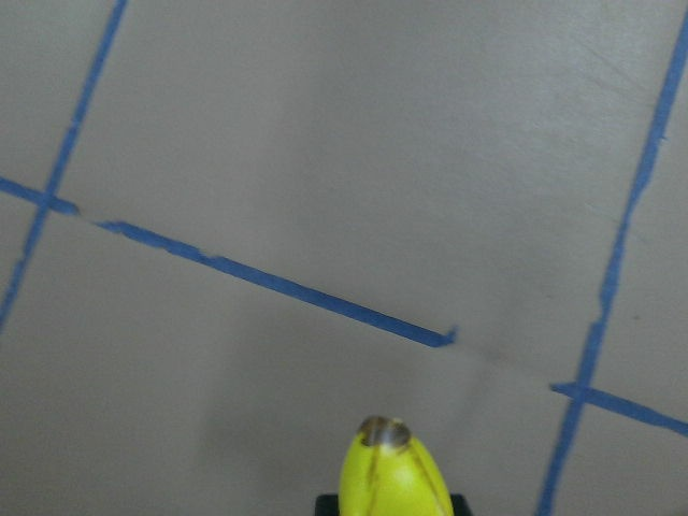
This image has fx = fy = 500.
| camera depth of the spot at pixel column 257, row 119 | 0.362 m |
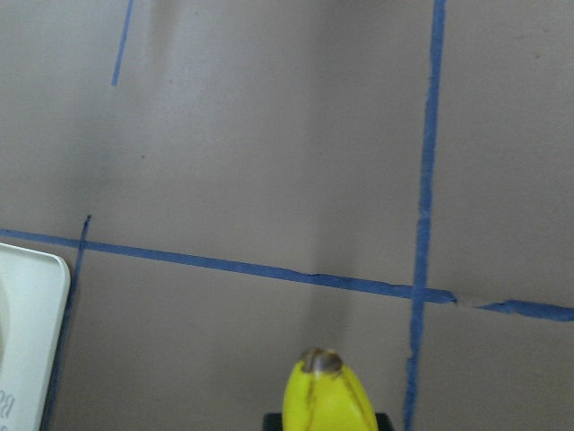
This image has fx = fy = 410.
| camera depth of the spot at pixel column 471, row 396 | 0.290 m |
